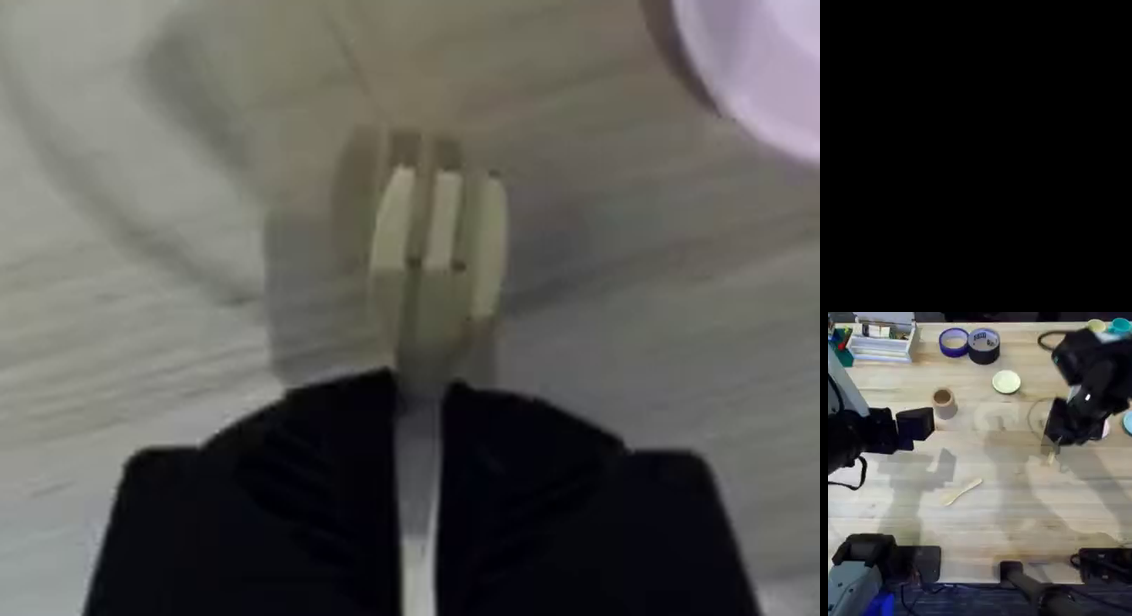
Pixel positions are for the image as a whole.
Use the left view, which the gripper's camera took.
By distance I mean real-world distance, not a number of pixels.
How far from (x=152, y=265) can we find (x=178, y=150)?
0.088ft

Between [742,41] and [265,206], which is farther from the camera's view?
[265,206]

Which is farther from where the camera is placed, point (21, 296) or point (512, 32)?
point (21, 296)

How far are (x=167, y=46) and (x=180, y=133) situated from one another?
17 mm

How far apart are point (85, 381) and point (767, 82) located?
15.6 cm

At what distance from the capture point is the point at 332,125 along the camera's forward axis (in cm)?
20.1

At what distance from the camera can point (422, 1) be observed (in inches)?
7.47

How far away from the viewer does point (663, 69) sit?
0.195 metres

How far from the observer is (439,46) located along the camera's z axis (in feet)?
0.635

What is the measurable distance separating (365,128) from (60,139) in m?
0.061

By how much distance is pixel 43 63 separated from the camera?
19.7cm

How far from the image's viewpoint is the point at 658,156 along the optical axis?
20.3 centimetres

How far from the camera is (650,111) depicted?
0.199 m

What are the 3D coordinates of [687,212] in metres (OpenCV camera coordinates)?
(0.056, -0.019, 0.208)

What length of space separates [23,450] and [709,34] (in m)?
0.175

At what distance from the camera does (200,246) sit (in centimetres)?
21.5

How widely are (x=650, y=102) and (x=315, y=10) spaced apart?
0.216ft

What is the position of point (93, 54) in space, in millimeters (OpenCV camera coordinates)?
(-60, -48, 196)

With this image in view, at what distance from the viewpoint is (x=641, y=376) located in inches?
8.91

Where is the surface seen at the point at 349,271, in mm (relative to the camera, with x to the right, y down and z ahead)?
(-13, -8, 216)
